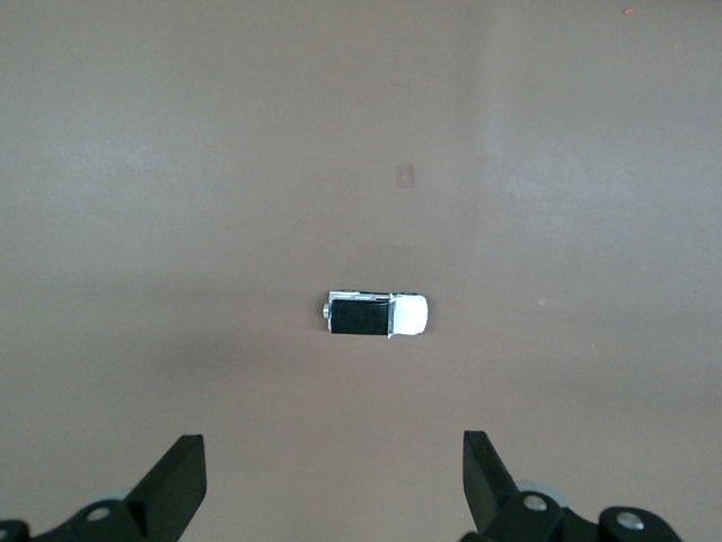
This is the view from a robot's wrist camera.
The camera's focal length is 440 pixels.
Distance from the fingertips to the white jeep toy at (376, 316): 37.6 cm.
